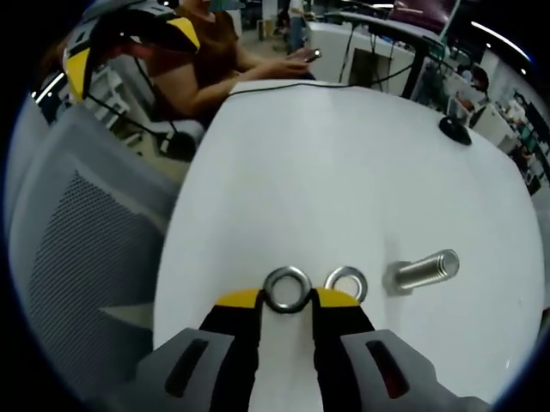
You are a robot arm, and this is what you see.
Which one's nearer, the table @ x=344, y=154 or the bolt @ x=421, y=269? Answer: The bolt
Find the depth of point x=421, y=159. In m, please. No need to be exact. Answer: 0.19 m
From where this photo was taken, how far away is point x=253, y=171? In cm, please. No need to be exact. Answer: 18 cm
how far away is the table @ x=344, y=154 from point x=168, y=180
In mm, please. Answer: 211 mm
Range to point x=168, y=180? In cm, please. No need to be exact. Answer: 19 cm
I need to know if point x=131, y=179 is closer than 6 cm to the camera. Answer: No
